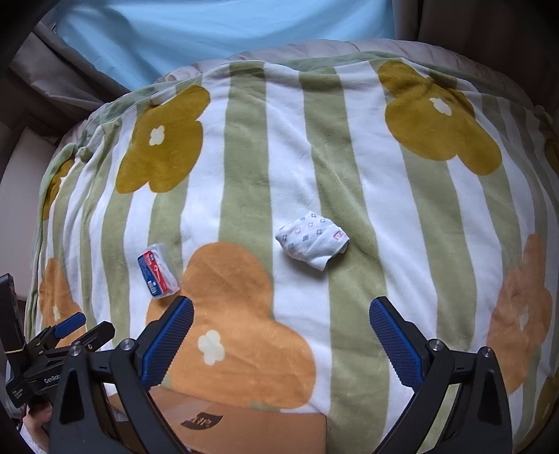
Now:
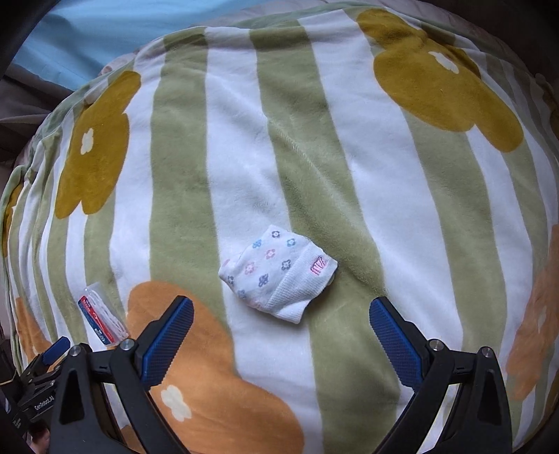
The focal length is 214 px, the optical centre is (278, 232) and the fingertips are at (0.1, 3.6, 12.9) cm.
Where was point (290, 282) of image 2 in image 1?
[321, 241]
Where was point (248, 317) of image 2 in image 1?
[287, 270]
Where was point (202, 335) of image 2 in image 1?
[250, 284]
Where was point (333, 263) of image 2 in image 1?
[346, 236]
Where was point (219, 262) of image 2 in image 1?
[273, 232]
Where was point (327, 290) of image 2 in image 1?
[342, 255]
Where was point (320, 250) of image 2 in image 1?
[339, 228]
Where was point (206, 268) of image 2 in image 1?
[262, 236]
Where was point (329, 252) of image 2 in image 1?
[345, 231]
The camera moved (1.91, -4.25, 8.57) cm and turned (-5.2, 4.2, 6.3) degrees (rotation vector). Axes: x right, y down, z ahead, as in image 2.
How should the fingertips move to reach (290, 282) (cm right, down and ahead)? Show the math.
In image 1: (321, 241)
Lens distortion: small
With the camera's turn undone = (321, 241) rotated by (5.2, -4.2, -6.3) degrees = (305, 218)
Disparity in y = 218 − 282 = -64 px
Pixels from centre = 218 − 232 = -14 px
Depth = (focal length × move down − pixels from centre × move ahead) / disparity = (214 × (-4.25) − (-14) × 8.57) / (-64) = (-909.5 − (-119.98)) / (-64) = -789.52 / (-64) = 12.3 cm
Right of the camera = (x − centre x) × depth / focal length = (290 − 278) × 12.3 / 214 = 0.7 cm
Down from the camera = (y − centre y) × depth / focal length = (282 − 232) × 12.3 / 214 = 2.9 cm
From the fingertips = (right, down, depth) − fingertips = (0.7, 2.9, 12.3) − (0.1, 3.6, 12.9) = (0.6, -0.7, -0.6) cm
Would closing now pinch that exact spot? yes
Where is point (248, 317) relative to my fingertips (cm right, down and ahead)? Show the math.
In image 1: (287, 270)
Lens distortion: small
With the camera's turn undone = (287, 270) rotated by (5.2, -4.2, -6.3) degrees = (274, 250)
Disparity in y = 250 − 317 = -67 px
Pixels from centre = 250 − 232 = 18 px
Depth = (focal length × move down − pixels from centre × move ahead) / disparity = (214 × (-4.25) − 18 × 8.57) / (-67) = (-909.5 − 154.26) / (-67) = -1063.76 / (-67) = 15.9 cm
Right of the camera ≈ -2.4 cm
Down from the camera ≈ 6.7 cm
From the fingertips = (right, down, depth) − fingertips = (-2.4, 6.7, 15.9) − (0.1, 3.6, 12.9) = (-2.5, 3.1, 3.0) cm
Would closing now pinch that exact spot? no
